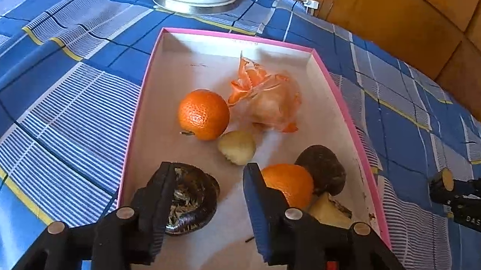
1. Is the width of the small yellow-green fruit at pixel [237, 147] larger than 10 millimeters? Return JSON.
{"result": true}
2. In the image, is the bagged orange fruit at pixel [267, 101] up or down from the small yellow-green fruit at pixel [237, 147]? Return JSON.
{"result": "up"}
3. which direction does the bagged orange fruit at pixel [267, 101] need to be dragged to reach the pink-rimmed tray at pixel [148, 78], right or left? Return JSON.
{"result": "left"}
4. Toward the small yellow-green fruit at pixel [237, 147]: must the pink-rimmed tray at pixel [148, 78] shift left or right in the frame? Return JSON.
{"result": "right"}
